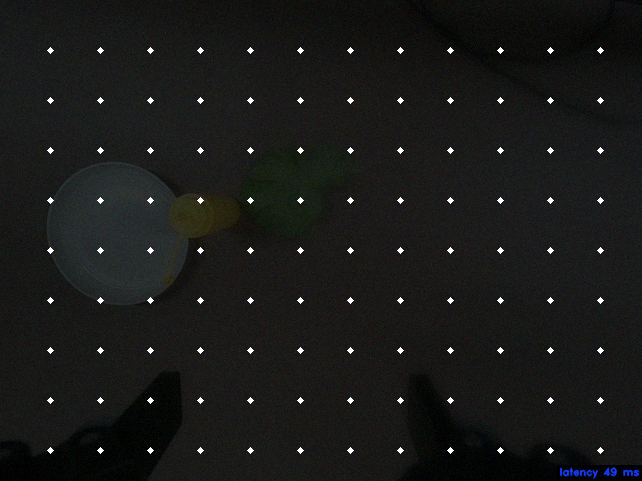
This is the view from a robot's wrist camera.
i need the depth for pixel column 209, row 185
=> 54.7 centimetres
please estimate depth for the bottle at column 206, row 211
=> 40.8 centimetres
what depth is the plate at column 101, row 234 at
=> 55.2 centimetres
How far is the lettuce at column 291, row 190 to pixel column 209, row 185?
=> 11.8 centimetres
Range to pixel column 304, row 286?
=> 55.9 centimetres
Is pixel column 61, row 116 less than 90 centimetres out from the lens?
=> yep
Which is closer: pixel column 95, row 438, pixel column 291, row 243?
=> pixel column 95, row 438
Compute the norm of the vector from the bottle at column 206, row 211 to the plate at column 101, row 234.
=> 24.2 centimetres
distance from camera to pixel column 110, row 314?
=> 57.3 centimetres
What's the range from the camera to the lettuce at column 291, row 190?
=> 53.3 centimetres
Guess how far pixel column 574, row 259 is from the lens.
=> 54.5 centimetres
